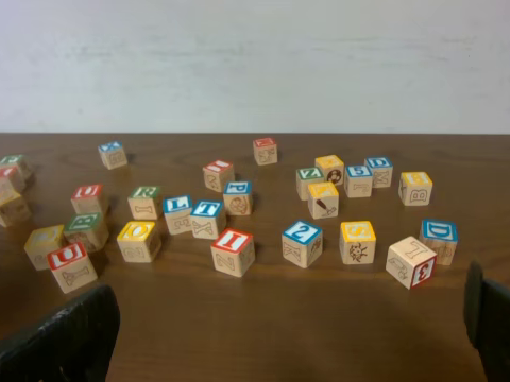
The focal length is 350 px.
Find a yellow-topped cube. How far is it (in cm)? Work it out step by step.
Location: (139, 243)
Opposite edges: (118, 241), (159, 241)
Size in pixels = 159 - 118 = 41 px
Real size ≈ 3.9 cm
Depth = focal length · real size / size in pixels = 350 · 3.9 / 41 = 33.3 cm
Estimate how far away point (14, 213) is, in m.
0.41
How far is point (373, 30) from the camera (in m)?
0.52
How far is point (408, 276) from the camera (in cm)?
29.9
